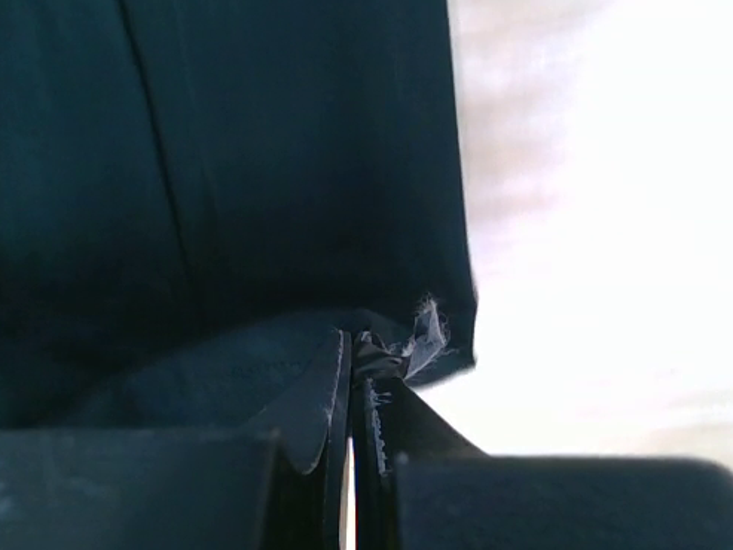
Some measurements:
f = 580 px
Prompt: Work out how far the point at (97, 396) is from the camera's viewpoint. In meters, please. Just the number.
Response: 0.26

Prompt: Depth to the point at (644, 243), please. In meters, please. Just the number.
Response: 0.23

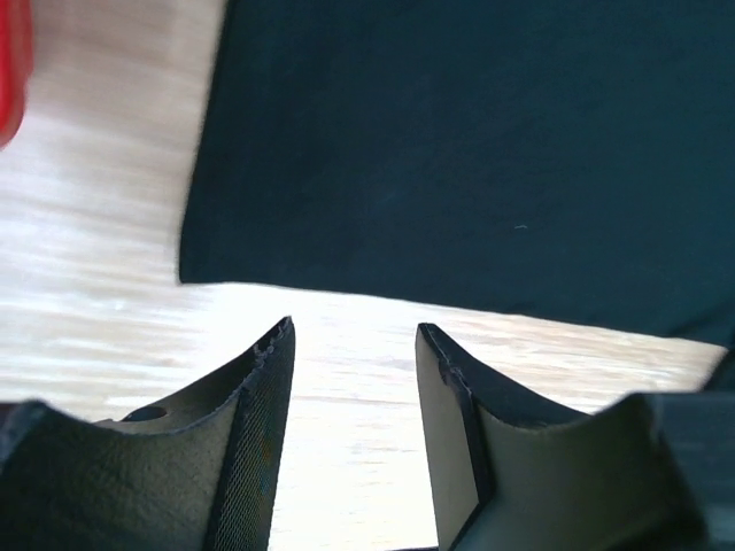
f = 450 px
Prompt: Work out how far the point at (659, 110) is from the camera's viewpoint. In meters, please. Just the number.
Response: 0.24

Prompt: Depth to the point at (605, 299), please. In meters, please. Just the number.
Response: 0.29

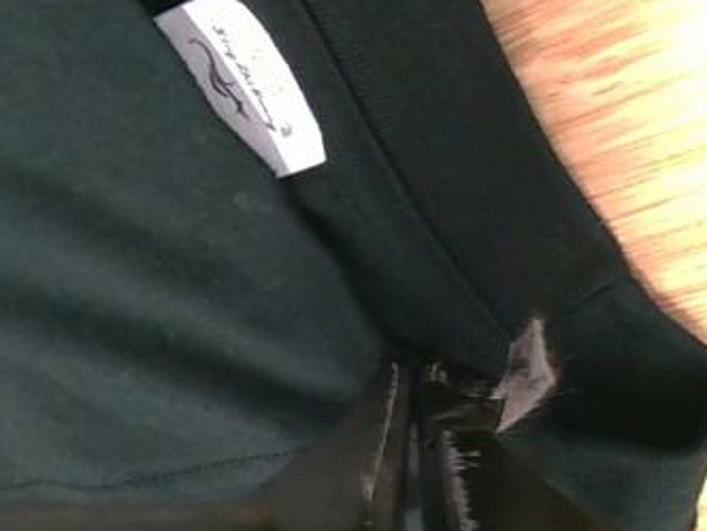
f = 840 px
Prompt: Work out how far the point at (1, 129) is from the camera's viewpoint. In meters, please. Just the number.
Response: 0.14

Prompt: Depth to the point at (524, 436), please. In meters, please. Just the number.
Response: 0.14

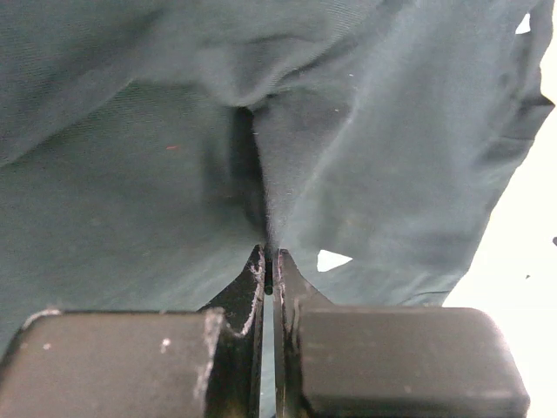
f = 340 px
Prompt: Work out how far the point at (481, 64) is from the camera's viewpoint. In meters, please. Just the number.
Response: 0.22

Prompt: Depth to the point at (70, 169), please. In meters, please. Just the number.
Response: 0.11

